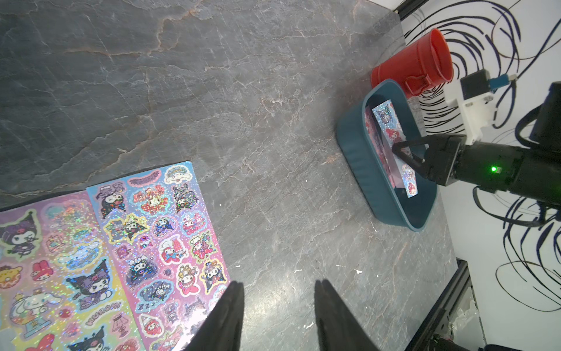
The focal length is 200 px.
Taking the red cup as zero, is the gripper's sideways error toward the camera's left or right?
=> left
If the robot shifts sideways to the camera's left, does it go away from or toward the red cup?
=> away from
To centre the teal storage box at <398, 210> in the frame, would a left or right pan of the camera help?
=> right
